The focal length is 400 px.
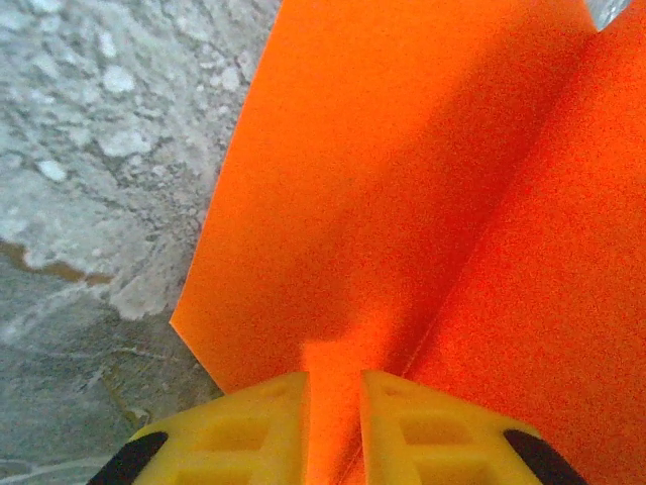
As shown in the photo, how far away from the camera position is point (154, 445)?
6.0 centimetres

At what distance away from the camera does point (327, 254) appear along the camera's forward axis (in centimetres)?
7.3

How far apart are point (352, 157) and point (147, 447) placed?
0.182 feet

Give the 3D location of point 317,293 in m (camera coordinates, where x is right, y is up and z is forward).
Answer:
(-0.002, -0.010, 0.076)

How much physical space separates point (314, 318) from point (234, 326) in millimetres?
16

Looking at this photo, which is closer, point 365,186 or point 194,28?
point 194,28

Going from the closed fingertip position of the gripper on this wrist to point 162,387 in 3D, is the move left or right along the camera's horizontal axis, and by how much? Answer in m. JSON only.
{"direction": "left", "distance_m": 0.033}

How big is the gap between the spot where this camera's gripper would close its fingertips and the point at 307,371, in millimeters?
9

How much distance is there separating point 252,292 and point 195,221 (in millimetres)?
17

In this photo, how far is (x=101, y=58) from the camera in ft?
0.15

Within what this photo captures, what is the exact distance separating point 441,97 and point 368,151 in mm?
18

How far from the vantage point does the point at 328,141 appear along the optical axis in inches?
2.47

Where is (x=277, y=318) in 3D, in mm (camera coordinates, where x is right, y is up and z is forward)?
(-10, -14, 75)

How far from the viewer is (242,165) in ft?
0.20

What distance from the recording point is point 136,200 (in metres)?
0.06

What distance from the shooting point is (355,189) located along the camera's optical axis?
0.228 feet

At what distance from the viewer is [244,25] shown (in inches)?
2.11

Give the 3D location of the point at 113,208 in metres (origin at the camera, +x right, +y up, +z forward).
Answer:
(-0.029, 0.005, 0.054)

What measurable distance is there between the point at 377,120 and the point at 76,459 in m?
0.08

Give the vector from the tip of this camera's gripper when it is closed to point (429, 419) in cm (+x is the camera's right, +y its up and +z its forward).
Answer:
(1.7, 0.4, -2.3)

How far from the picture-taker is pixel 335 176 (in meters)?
0.07

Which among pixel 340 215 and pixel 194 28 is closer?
pixel 194 28

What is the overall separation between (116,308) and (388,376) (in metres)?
0.05
